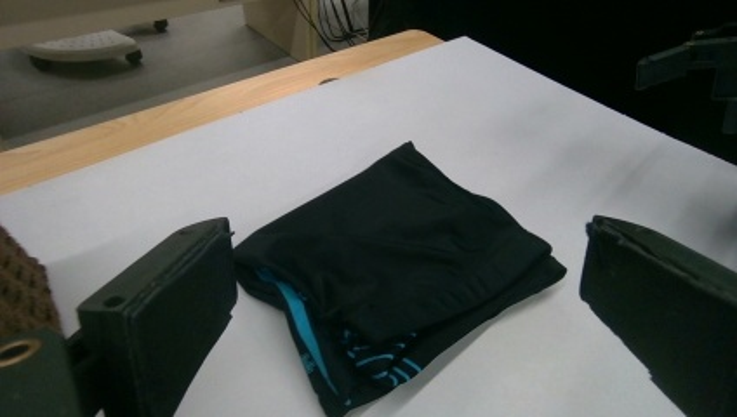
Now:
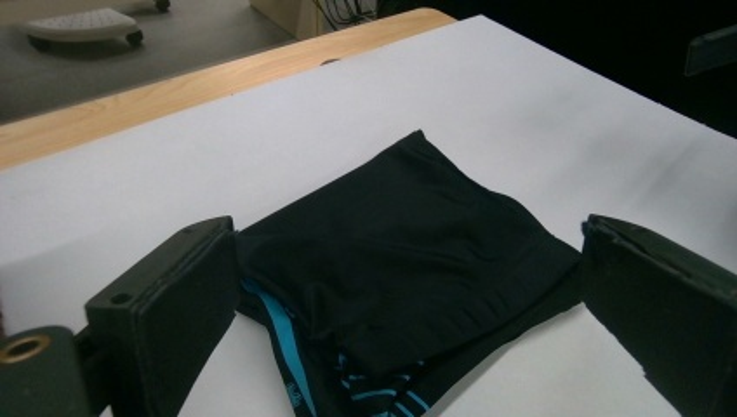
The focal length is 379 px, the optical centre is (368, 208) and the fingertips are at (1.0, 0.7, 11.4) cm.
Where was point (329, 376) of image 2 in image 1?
[337, 348]
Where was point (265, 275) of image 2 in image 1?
[280, 266]
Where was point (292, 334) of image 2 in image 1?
[305, 314]
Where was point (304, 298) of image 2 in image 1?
[314, 284]
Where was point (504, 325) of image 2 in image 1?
[484, 304]
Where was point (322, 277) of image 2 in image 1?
[328, 267]
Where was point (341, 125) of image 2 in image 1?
[340, 139]
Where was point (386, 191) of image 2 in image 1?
[381, 195]
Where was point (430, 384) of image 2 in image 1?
[422, 351]
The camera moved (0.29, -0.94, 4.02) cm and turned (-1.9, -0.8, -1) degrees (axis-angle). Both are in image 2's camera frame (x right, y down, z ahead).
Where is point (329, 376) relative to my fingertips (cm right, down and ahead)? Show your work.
In image 1: (337, 348)
Lens distortion: small
With the camera's turn undone = (337, 348) rotated by (1.9, 0.8, 1) degrees = (340, 333)
Disparity in y = 333 - 376 = -43 px
Pixels from centre = 333 - 208 = 125 px
Depth = (focal length * move down - pixels from centre * move ahead) / disparity = (379 * (-0.94) - 125 * 4.02) / (-43) = (-356.26 - 502.5) / (-43) = -858.76 / (-43) = 20.0 cm
Right of the camera = (x - centre x) * depth / focal length = (329 - 368) * 20.0 / 379 = -2.1 cm
Down from the camera = (y - centre y) * depth / focal length = (376 - 208) * 20.0 / 379 = 8.9 cm
From the fingertips = (right, down, depth) - fingertips = (-2.1, 8.9, 20.0) - (1.0, 0.7, 11.4) = (-3.1, 8.2, 8.6) cm
Would closing now pinch that exact spot? no
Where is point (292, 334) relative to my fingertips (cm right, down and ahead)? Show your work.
In image 1: (305, 314)
Lens distortion: small
With the camera's turn undone = (305, 314) rotated by (1.9, 0.8, 1) degrees = (309, 299)
Disparity in y = 299 - 334 = -35 px
Pixels from centre = 299 - 208 = 91 px
Depth = (focal length * move down - pixels from centre * move ahead) / disparity = (379 * (-0.94) - 91 * 4.02) / (-35) = (-356.26 - 365.82) / (-35) = -722.08 / (-35) = 20.6 cm
Right of the camera = (x - centre x) * depth / focal length = (292 - 368) * 20.6 / 379 = -4.1 cm
Down from the camera = (y - centre y) * depth / focal length = (334 - 208) * 20.6 / 379 = 6.8 cm
From the fingertips = (right, down, depth) - fingertips = (-4.1, 6.8, 20.6) - (1.0, 0.7, 11.4) = (-5.1, 6.1, 9.2) cm
Would closing now pinch that exact spot? no
